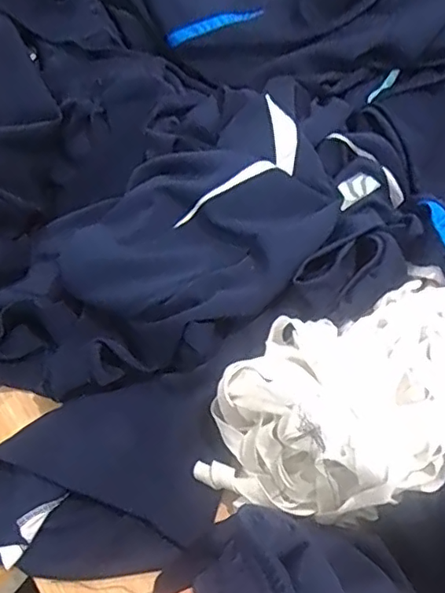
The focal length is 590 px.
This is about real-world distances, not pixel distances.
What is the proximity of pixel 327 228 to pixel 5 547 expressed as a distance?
0.39m

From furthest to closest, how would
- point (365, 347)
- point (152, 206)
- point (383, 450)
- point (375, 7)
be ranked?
point (375, 7) > point (152, 206) > point (365, 347) > point (383, 450)

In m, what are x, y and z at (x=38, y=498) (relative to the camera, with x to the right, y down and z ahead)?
(-0.159, 0.175, 0.488)

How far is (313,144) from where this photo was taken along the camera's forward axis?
0.60 meters

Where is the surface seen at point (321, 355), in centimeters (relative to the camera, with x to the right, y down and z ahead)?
(7.8, 4.7, 45.7)

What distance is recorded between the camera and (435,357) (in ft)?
1.42

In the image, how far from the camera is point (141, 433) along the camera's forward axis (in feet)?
1.71

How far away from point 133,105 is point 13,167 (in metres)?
0.15

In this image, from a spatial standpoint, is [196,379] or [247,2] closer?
[196,379]

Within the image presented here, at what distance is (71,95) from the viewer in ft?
2.19

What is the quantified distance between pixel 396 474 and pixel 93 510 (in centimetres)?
26.1

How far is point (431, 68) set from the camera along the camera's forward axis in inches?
28.38

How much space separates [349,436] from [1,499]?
12.10 inches

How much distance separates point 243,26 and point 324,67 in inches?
3.86

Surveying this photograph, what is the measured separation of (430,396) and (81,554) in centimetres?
31.5

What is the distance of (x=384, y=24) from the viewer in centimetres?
67.8

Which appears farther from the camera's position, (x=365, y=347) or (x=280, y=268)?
(x=280, y=268)

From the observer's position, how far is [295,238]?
52.4 cm

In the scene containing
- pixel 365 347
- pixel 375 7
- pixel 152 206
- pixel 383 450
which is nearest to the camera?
pixel 383 450

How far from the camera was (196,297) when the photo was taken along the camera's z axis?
1.660 feet

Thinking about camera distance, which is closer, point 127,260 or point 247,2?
point 127,260

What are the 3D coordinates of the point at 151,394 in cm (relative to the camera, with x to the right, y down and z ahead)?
(-6.6, 9.1, 53.3)

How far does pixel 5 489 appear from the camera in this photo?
1.632 feet
